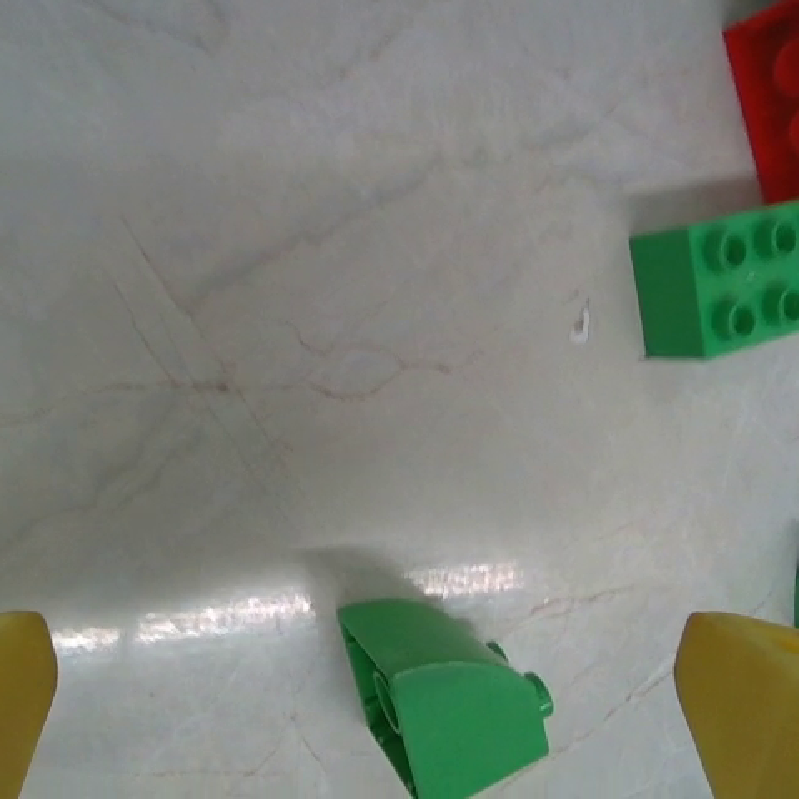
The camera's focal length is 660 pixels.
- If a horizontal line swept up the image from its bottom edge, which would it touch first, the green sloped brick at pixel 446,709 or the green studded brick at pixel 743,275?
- The green sloped brick
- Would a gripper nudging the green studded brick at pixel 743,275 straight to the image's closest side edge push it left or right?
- Right
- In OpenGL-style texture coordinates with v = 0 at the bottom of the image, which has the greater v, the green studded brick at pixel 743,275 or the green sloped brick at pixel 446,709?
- The green studded brick
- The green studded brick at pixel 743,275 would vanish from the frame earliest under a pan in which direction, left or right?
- Left
